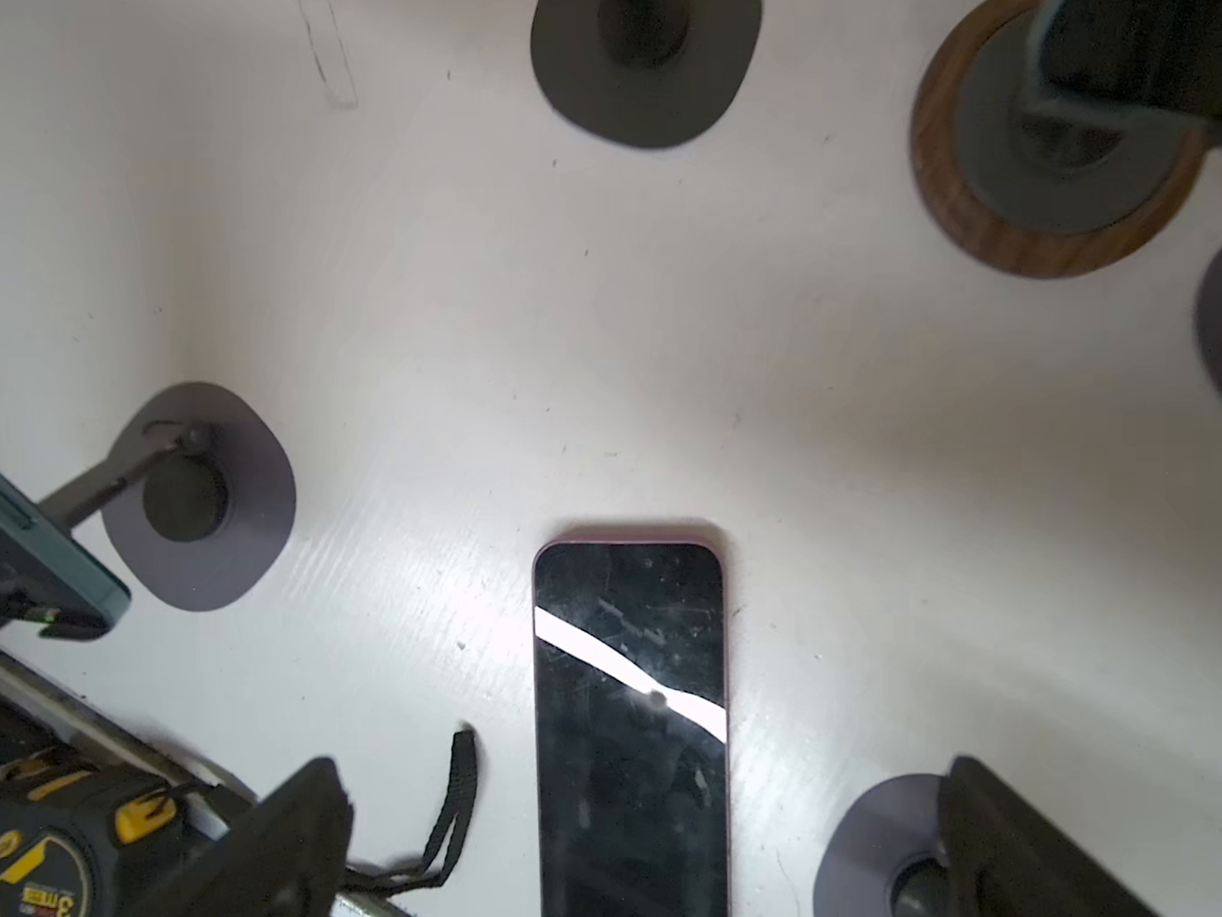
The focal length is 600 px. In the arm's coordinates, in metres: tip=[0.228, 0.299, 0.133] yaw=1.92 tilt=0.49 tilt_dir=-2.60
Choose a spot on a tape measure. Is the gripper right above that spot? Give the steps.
Tape measure: pixel (80, 827)
Going straight down, the gripper lands at: (671, 613)
Gap right in the picture ≈ -0.205 m
Gap up in the picture ≈ -0.071 m
Picture right, in the arm's axes = (cos(yaw), sin(yaw)) = (cos(1.92), sin(1.92)) = (-0.342, 0.940)
Picture up, in the arm's axes = (-sin(yaw), cos(yaw)) = (-0.940, -0.342)
Move = gap right * picture right + gap up * picture up = -0.205 * (-0.342, 0.940) + (-0.071) * (-0.940, -0.342) = (0.137, -0.168) m
Target = tip + move = (0.228, 0.299) + (0.137, -0.168) = (0.365, 0.131) m
Length of the move = sqrt(0.137^2 + (-0.168)^2) = 0.217 m
Lined up (within 0.02 m)? 0.217 >= 0.02, so no
